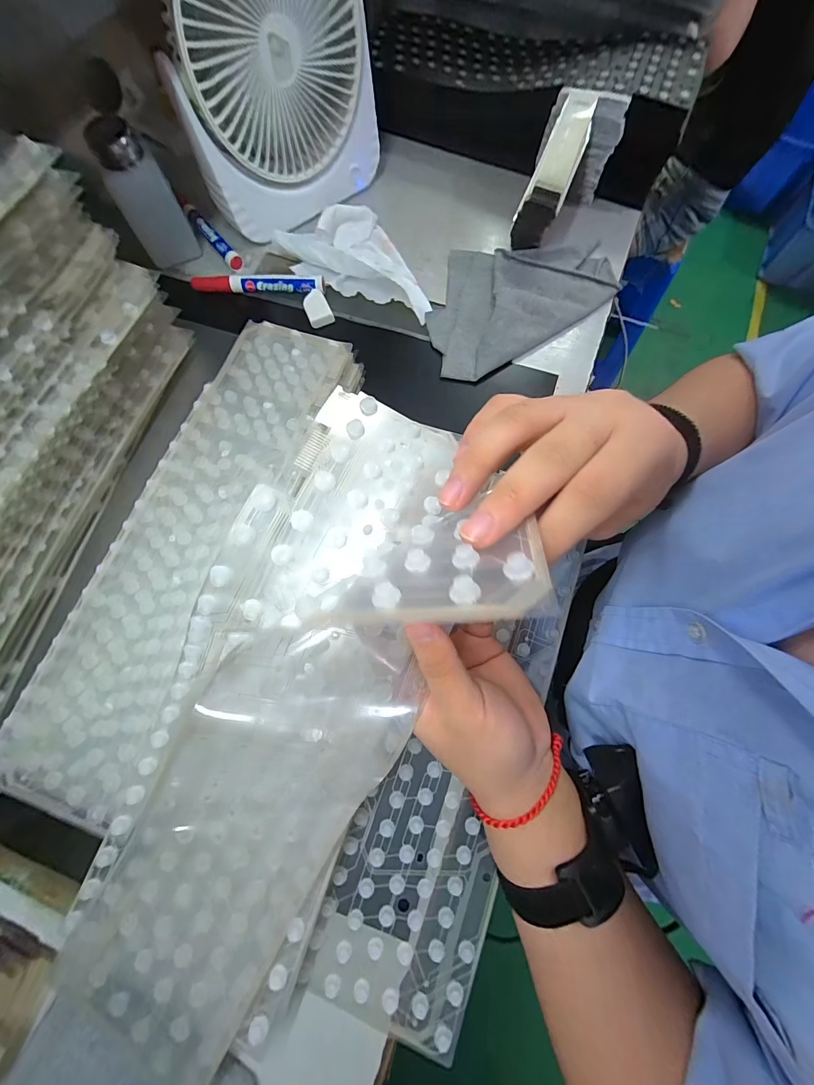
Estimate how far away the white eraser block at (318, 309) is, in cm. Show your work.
Opposite edges: (312, 289), (327, 325)
Real span across the view ≈ 4.2 cm
Span in the image = √((327 − 312)² + (325 − 289)²) = 39 px
Focal length ≈ 360 px
Depth = focal length × real span / span in the image = 360 × 4.2 / 39 = 38.8 cm
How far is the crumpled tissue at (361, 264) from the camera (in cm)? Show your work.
Opposite edges: (276, 231), (428, 313)
Real span across the view ≈ 18.5 cm
Span in the image = √((428 − 276)² + (313 − 231)²) = 173 px
Depth = focal length × real span / span in the image = 360 × 18.5 / 173 = 38.5 cm
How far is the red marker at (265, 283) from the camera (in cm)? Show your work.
Opposite edges: (190, 283), (323, 286)
Real span across the view ≈ 14.3 cm
Span in the image = √((323 − 190)² + (286 − 283)²) = 133 px
Depth = focal length × real span / span in the image = 360 × 14.3 / 133 = 38.7 cm
